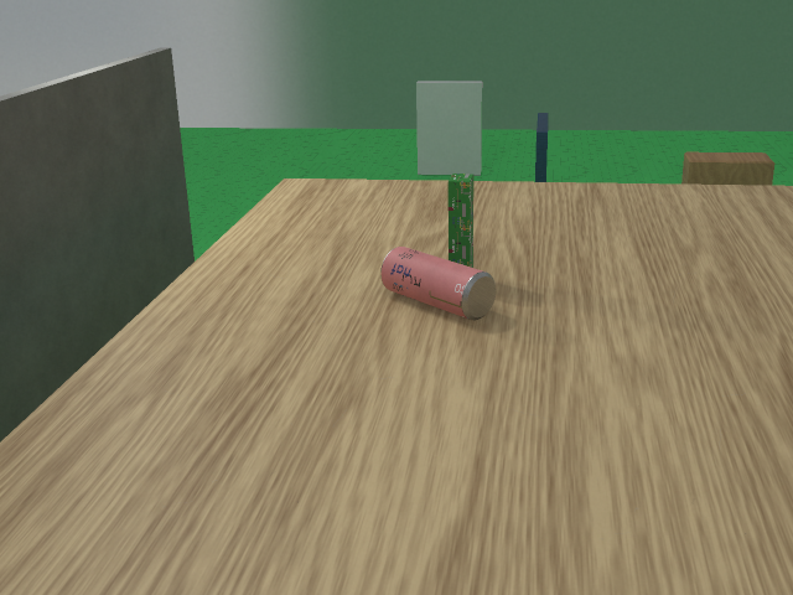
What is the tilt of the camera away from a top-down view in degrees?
69°
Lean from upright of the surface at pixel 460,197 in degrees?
0°
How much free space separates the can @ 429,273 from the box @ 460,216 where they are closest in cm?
2.3 centimetres
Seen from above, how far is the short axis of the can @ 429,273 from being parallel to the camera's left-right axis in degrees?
43°
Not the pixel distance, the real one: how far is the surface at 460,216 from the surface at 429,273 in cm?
9.2 centimetres
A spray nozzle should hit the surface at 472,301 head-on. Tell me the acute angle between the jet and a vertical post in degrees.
90°
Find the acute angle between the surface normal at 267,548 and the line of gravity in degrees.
0°
